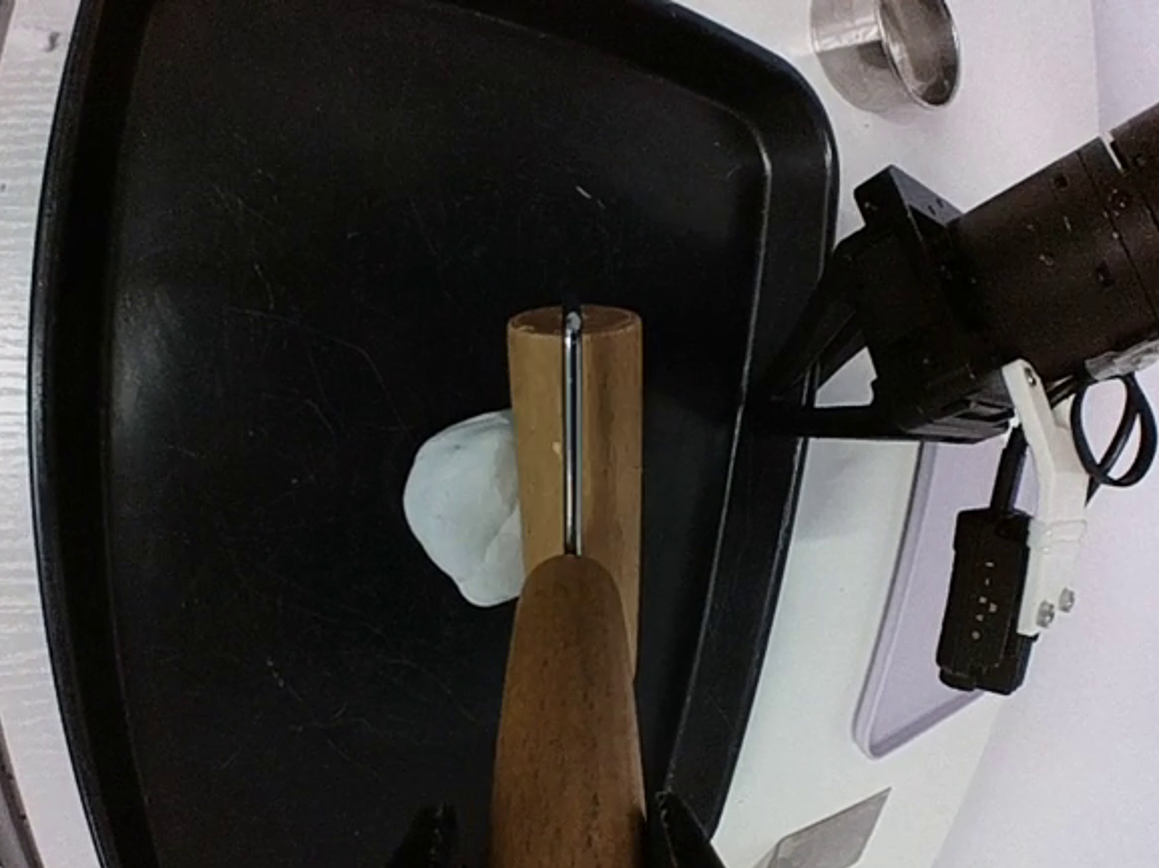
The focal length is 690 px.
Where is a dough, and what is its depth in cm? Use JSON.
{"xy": [462, 503], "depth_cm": 18.1}
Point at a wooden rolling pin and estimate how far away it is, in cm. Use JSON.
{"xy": [571, 603], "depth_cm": 12.4}
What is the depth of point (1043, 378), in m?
0.16
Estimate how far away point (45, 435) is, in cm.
12.6
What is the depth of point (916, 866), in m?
0.55
